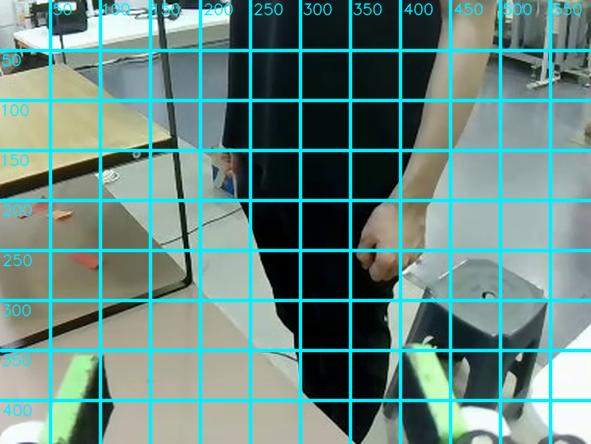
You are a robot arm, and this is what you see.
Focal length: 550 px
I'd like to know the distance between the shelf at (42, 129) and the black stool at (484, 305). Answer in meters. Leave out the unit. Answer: 1.01
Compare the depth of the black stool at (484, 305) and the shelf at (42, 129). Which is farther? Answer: black stool
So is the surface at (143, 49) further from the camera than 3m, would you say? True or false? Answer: false
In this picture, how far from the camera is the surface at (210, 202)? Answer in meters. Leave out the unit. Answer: 2.44
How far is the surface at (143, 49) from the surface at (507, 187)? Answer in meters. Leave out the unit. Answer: 1.82
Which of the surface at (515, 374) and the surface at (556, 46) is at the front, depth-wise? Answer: surface at (515, 374)
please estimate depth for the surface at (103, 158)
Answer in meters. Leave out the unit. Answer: 0.44
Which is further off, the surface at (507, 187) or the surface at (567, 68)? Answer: surface at (567, 68)
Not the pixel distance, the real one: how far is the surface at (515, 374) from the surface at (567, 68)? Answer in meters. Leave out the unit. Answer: 3.81
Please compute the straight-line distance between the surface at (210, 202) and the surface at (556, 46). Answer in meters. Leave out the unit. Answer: 3.47
